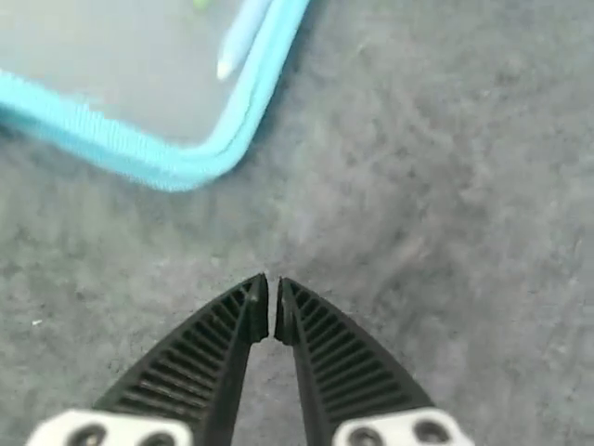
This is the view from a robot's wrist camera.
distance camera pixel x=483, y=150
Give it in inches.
8.1 inches
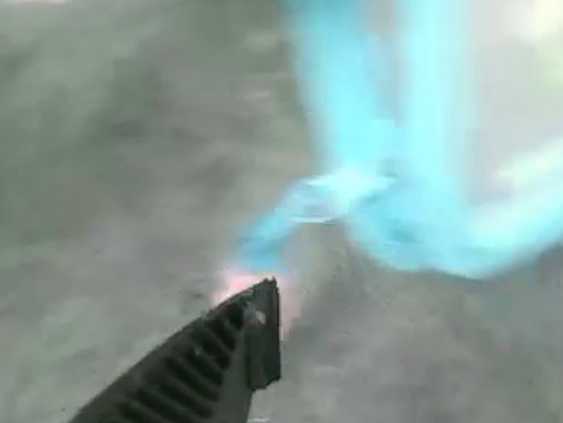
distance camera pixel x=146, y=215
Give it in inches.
8.7 inches
